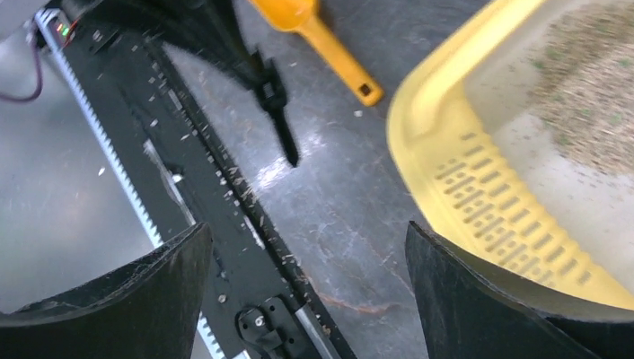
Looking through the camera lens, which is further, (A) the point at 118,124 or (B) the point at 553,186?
(A) the point at 118,124

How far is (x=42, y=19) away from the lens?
1.897 feet

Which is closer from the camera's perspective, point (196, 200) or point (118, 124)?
point (196, 200)

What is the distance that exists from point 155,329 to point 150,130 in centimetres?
45.5

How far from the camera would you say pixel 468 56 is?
0.29 metres

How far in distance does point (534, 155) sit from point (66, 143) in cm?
58.9

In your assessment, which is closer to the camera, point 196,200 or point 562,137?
point 562,137

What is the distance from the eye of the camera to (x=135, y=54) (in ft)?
1.71

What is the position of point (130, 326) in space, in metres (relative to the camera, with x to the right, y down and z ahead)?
(-0.040, 0.032, 0.082)

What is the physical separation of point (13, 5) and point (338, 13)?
369 millimetres

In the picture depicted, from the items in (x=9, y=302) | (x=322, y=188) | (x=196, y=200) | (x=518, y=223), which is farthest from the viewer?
(x=9, y=302)

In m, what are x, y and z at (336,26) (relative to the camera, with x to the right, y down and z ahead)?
(0.022, -0.174, 0.441)

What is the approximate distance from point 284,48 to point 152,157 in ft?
0.71

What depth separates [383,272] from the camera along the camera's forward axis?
1.326 feet

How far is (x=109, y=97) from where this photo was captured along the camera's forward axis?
20.66 inches

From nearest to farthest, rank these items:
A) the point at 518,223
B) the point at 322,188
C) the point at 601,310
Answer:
the point at 601,310
the point at 518,223
the point at 322,188

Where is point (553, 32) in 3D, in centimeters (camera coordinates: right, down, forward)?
(22.5, -14.0, 37.1)

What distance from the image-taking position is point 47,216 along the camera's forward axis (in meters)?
0.54

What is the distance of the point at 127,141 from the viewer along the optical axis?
510mm

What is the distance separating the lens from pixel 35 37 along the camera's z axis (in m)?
0.58

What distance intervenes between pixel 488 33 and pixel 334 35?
0.20 m

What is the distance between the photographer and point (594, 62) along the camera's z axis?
347 millimetres
